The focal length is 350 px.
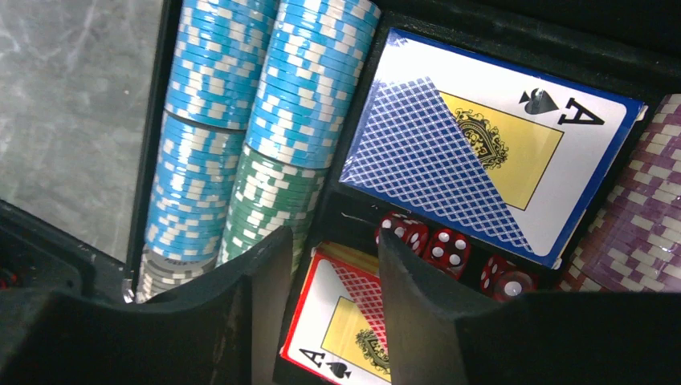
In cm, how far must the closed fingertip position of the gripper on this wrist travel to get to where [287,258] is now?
2.7

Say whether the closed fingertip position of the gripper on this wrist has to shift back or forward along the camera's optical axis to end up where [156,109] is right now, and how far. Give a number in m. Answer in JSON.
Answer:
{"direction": "forward", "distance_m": 0.019}

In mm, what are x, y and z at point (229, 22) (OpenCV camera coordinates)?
(-47, -67, 137)

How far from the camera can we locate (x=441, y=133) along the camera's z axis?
0.439 ft

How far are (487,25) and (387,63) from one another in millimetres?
37

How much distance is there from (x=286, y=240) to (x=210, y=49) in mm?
83

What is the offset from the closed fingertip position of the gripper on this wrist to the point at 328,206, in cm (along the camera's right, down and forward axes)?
(-0.3, -1.1, 1.4)

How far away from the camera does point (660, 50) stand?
4.18 inches

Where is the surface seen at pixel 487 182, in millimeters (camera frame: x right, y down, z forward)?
(54, -3, 133)

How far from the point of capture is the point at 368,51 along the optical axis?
0.467 ft

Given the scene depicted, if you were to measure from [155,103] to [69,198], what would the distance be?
0.143 metres

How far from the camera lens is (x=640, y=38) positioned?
10.6cm

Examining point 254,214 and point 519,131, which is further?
point 254,214

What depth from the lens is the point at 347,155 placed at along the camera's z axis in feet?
0.481

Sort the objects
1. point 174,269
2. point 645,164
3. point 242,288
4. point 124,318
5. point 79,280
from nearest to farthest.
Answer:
1. point 124,318
2. point 242,288
3. point 645,164
4. point 174,269
5. point 79,280

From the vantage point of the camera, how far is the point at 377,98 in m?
0.138

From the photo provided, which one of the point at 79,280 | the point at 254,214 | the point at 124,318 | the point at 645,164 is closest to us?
the point at 124,318

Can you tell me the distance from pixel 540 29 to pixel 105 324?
0.442 feet

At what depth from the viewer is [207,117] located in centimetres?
14.8

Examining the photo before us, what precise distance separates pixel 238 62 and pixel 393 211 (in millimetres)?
92

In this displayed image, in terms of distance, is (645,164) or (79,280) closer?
(645,164)

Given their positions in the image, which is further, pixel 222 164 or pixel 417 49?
pixel 222 164

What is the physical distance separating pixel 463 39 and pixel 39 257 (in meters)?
0.315

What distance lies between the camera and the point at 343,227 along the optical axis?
16.6cm

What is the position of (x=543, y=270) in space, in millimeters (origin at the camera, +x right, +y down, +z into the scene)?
(79, 32, 139)

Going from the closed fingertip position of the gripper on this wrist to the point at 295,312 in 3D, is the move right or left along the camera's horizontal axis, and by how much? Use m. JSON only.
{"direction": "left", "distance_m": 0.019}

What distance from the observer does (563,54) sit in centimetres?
11.5
